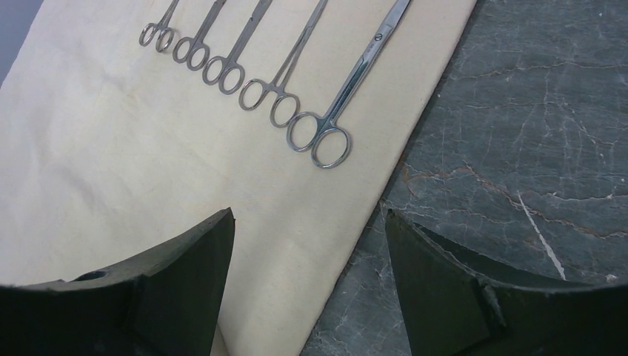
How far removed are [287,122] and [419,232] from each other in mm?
162

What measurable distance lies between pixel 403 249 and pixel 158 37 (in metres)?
0.355

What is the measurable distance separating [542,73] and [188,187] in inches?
10.62

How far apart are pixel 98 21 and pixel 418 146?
0.439 m

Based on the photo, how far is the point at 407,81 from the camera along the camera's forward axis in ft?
0.700

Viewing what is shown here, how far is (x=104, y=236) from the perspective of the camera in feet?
1.037

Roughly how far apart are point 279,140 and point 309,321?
0.132 meters

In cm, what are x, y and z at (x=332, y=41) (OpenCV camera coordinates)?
(1.5, -10.6, 24.8)

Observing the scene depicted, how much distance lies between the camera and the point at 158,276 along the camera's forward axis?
0.249ft

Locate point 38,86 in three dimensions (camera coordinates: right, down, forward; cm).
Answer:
(-38.0, -12.8, 44.1)

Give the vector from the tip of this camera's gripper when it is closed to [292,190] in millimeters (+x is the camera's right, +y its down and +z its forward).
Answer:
(-13, -9, 86)

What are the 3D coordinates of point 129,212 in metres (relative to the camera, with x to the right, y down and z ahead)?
(-0.177, 0.032, 0.307)

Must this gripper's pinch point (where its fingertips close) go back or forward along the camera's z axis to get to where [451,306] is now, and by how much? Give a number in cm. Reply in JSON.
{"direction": "back", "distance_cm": 7.1}

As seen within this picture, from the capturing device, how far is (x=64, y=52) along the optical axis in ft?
1.411

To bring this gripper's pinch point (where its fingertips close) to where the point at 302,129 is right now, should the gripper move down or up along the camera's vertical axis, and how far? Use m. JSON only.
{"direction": "up", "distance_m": 0.054}

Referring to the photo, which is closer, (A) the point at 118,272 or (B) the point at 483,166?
(A) the point at 118,272

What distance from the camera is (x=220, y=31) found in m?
0.306

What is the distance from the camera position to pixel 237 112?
0.275 meters

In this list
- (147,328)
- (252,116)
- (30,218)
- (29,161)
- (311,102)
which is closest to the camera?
(147,328)

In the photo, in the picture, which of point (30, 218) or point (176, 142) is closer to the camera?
point (176, 142)

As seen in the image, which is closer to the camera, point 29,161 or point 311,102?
point 311,102

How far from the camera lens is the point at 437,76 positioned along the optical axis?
0.672 feet

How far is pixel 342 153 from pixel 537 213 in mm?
119

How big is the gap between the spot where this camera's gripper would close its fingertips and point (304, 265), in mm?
81

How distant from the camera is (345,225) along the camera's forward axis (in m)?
0.212

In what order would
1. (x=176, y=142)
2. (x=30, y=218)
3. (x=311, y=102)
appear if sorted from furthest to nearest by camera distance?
1. (x=30, y=218)
2. (x=176, y=142)
3. (x=311, y=102)

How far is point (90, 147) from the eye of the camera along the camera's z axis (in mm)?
358
